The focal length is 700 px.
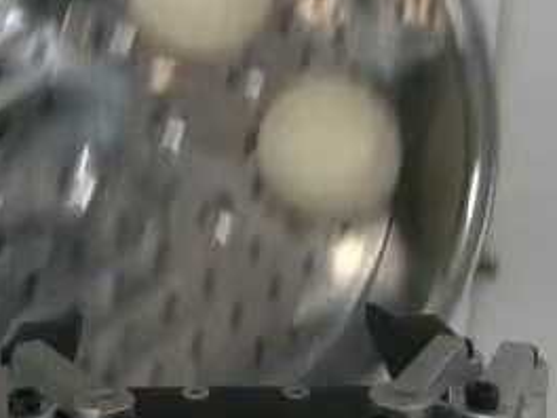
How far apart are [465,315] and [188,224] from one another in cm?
30.7

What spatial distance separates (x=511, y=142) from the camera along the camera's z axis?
23.83 inches

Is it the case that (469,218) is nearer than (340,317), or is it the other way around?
(469,218)

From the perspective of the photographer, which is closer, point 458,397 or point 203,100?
point 458,397

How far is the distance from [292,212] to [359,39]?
0.322 ft

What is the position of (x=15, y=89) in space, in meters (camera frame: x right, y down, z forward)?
(-0.123, -0.056, 0.312)

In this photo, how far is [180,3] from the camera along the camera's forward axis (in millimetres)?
308

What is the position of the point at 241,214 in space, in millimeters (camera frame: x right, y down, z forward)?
(-20, 2, 354)

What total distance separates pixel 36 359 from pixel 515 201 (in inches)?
19.94

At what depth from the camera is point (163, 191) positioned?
340 millimetres

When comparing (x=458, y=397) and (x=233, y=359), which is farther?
(x=233, y=359)

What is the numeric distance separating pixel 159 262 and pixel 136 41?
111 mm

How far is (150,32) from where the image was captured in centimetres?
33.0

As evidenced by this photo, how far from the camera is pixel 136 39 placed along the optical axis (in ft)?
1.109

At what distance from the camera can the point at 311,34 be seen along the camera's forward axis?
14.69 inches

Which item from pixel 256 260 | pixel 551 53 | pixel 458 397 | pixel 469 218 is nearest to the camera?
pixel 458 397

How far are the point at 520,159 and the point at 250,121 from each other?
32.8 centimetres

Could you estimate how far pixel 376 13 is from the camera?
1.187 feet

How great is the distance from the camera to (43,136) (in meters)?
0.317

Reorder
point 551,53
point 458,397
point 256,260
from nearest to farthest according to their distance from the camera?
point 458,397 < point 256,260 < point 551,53

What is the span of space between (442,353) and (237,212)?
0.604 feet

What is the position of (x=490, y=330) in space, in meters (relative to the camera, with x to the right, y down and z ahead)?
(0.166, 0.095, 0.582)

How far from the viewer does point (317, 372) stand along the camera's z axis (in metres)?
0.345
